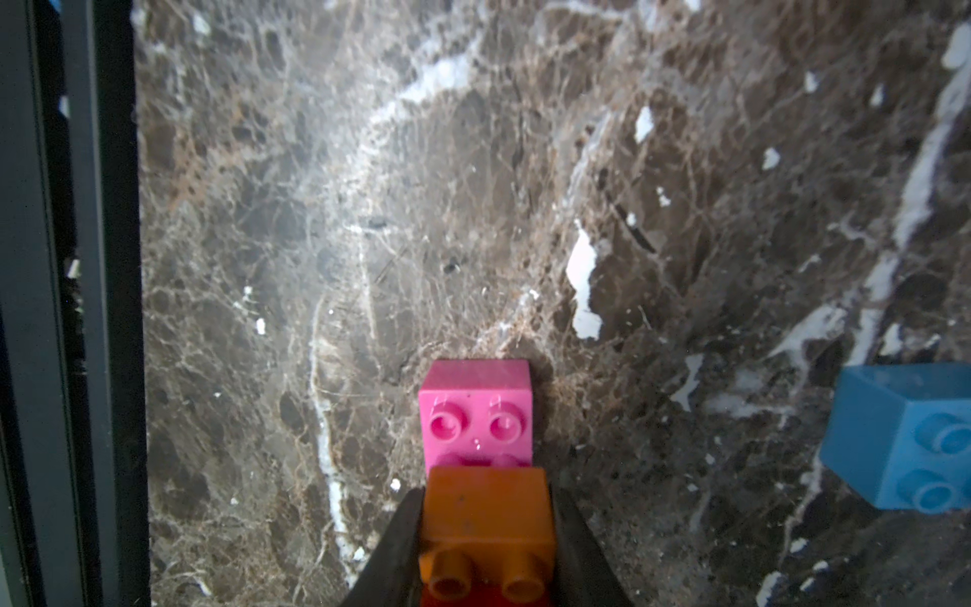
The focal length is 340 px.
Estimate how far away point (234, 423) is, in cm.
12.7
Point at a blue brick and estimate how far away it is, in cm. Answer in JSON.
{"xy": [881, 399], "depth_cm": 9.1}
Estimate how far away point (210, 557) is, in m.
0.151
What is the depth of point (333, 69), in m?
0.089
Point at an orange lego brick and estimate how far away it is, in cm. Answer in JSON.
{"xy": [487, 515], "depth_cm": 7.9}
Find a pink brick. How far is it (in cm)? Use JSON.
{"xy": [473, 395], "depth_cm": 9.3}
